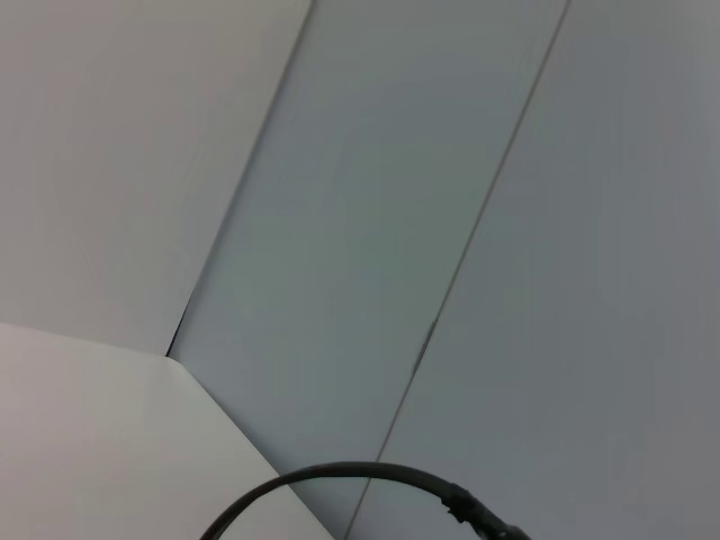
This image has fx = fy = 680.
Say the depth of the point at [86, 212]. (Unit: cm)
74.9 centimetres
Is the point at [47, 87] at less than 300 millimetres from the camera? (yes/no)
No
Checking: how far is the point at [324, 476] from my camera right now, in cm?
61.9 centimetres
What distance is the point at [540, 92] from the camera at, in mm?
534 millimetres
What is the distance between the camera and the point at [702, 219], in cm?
41.2 centimetres
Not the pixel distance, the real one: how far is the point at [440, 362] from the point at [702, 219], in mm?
224 millimetres
